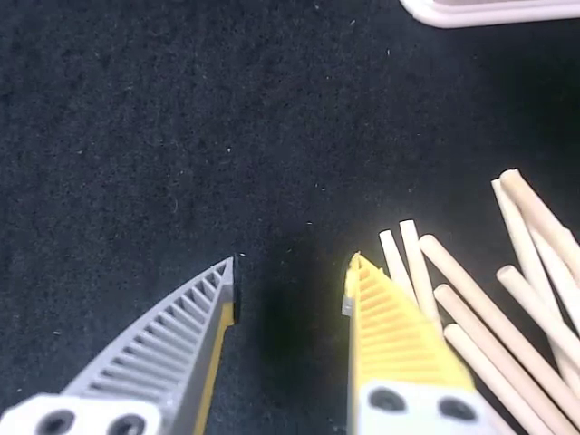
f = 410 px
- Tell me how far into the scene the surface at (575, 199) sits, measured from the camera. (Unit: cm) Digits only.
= 13.6
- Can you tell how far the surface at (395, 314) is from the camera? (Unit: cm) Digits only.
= 10.1
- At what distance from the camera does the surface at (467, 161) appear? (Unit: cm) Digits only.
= 14.3
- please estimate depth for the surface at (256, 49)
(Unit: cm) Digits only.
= 16.2
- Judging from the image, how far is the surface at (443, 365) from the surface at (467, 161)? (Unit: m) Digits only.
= 0.083
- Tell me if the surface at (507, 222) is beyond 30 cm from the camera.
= No
